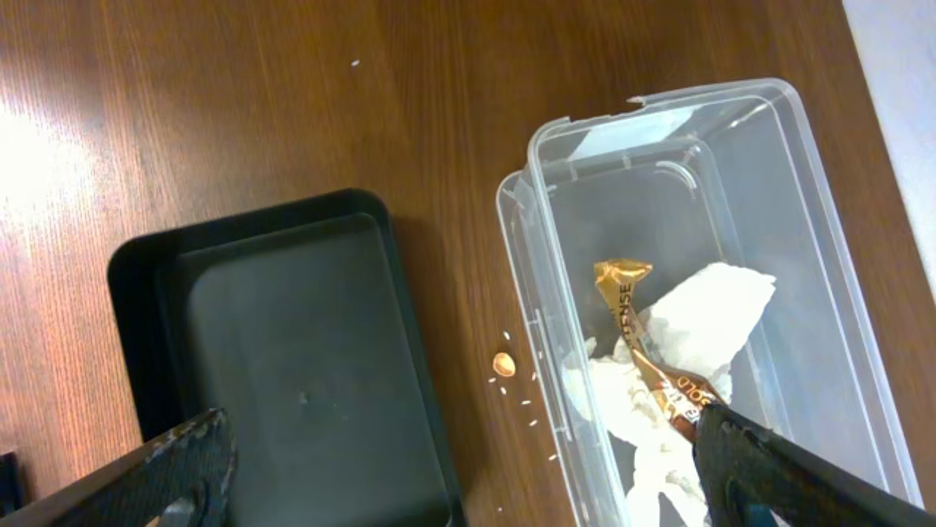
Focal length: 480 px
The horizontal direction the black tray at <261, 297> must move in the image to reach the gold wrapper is right.
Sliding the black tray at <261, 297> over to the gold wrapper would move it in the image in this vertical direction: down.
